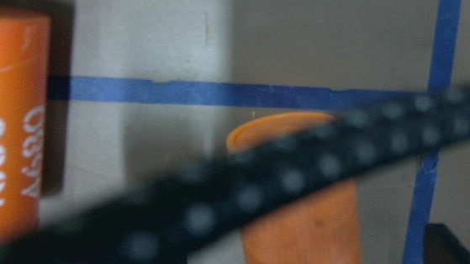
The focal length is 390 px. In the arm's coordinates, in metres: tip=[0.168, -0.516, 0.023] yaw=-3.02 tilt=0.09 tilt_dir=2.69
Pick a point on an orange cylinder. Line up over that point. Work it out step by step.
Orange cylinder: at (303, 220)
Going straight down, the gripper lands at: (301, 234)
Gap right in the picture ~ -0.001 m
Gap up in the picture ~ 0.012 m
Picture right, in the arm's axes = (cos(yaw), sin(yaw)) = (cos(-3.02), sin(-3.02)) = (-0.993, -0.121)
Picture up, in the arm's axes = (-sin(yaw), cos(yaw)) = (0.121, -0.993)
Move = gap right * picture right + gap up * picture up = -0.001 * (-0.993, -0.121) + 0.012 * (0.121, -0.993) = (0.002, -0.012) m
Target = tip + move = (0.168, -0.516) + (0.002, -0.012) = (0.170, -0.528) m
Distance to move = sqrt(0.002**2 + (-0.012)**2) = 0.012 m
Lined up before moving (within 0.02 m)? 0.012 < 0.02, so yes
